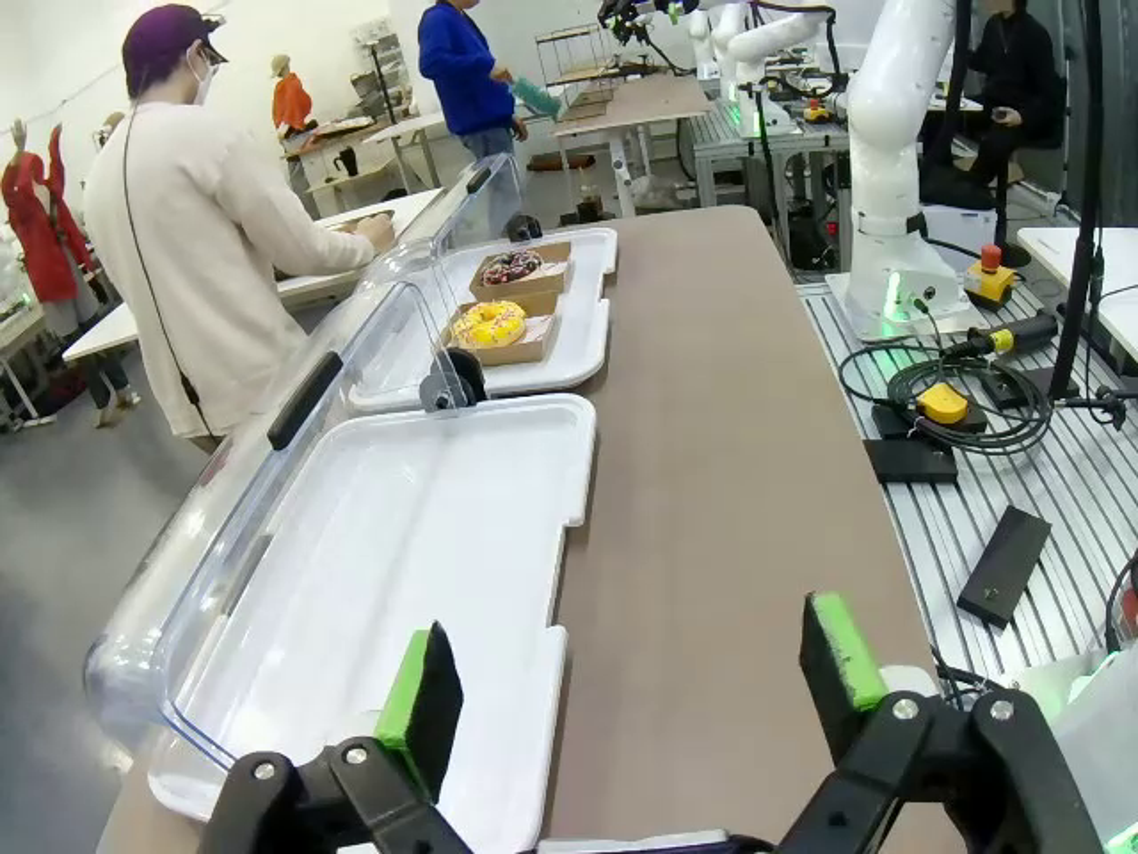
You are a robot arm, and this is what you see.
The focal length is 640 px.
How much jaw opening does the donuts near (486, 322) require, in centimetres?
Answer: about 9.5 centimetres
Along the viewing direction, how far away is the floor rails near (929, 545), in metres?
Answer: about 0.598 metres
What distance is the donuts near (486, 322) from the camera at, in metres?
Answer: about 0.794 metres
